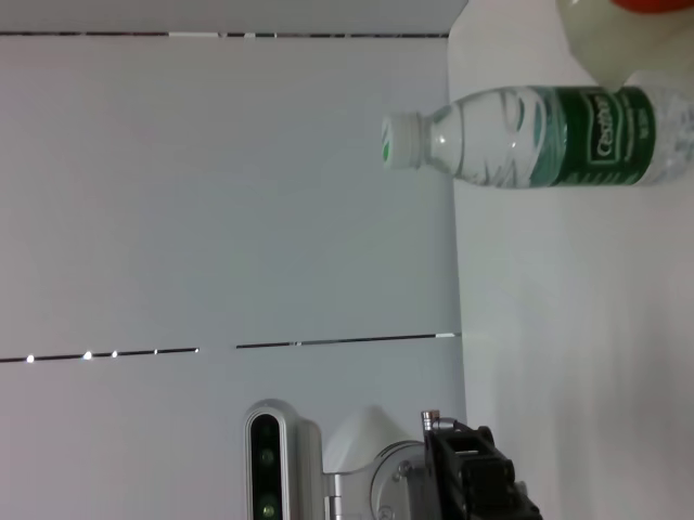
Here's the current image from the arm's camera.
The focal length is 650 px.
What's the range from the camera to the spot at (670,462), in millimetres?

~419 mm

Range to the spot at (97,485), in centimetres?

~83.0 cm

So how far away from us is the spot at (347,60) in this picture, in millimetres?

~868 mm

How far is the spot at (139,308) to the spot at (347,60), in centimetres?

~41.9 cm

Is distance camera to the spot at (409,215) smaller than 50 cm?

no

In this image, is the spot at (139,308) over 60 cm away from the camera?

yes

